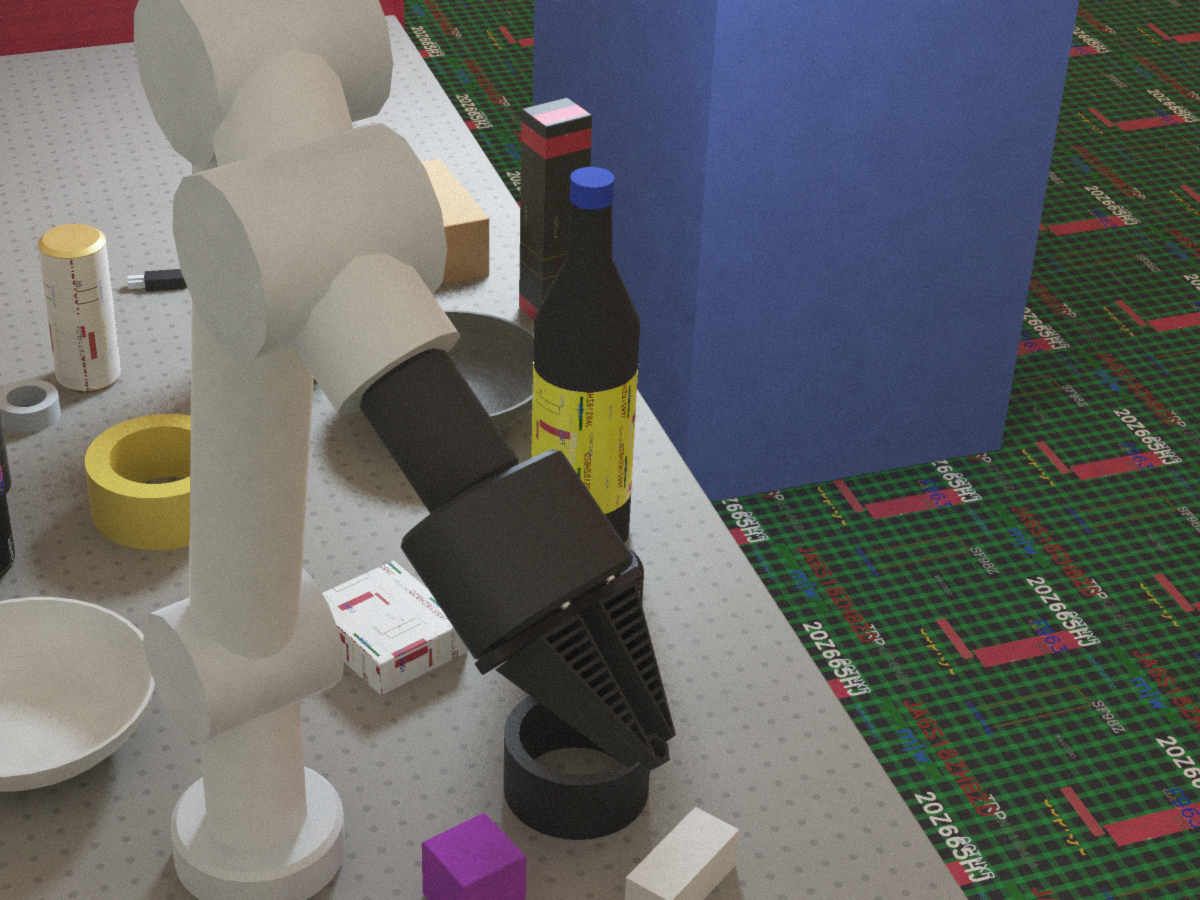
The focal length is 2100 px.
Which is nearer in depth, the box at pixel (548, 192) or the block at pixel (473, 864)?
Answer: The block is nearer.
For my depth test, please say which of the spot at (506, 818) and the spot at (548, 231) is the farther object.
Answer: The spot at (548, 231), I'd say.
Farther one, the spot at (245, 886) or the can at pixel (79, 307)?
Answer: The more distant is the can at pixel (79, 307).
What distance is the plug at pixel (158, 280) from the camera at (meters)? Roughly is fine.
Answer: Roughly 1.9 metres from the viewpoint.
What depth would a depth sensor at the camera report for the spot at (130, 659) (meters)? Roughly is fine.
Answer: 1.4 metres from the camera.
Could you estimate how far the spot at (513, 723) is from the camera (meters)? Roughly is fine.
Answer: Looks like 1.4 metres.
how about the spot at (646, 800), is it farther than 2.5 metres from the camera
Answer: no
